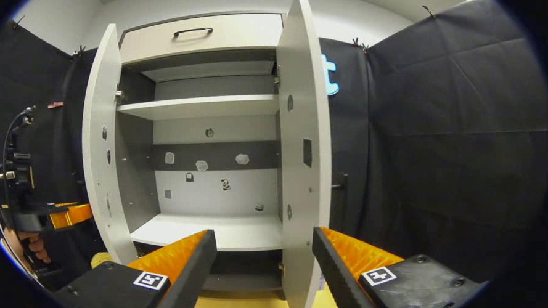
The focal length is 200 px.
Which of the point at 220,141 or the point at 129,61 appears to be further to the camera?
the point at 220,141

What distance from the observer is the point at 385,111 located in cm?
95.0

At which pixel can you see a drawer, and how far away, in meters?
[200, 33], 0.414 meters

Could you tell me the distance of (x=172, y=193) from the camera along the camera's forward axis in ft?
2.33

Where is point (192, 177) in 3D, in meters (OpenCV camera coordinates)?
(-0.320, 0.107, 0.723)

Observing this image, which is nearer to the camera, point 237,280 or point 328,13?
point 237,280

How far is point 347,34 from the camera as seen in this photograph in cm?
105.8

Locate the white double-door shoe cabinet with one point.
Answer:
(210, 107)

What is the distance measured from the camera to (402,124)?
2.733ft

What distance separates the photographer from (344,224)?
1023 mm

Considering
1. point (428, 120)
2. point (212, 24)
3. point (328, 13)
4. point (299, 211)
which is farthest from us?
point (328, 13)

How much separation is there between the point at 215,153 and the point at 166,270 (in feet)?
2.23

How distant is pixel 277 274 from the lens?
0.56 m

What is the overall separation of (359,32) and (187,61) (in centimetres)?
125.6

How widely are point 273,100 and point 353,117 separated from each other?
2.307 ft

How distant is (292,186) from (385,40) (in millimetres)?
1160

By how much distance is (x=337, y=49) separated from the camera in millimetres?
1031

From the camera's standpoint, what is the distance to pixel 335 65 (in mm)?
1013

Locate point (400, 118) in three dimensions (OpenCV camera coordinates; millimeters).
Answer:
(647, -191, 843)
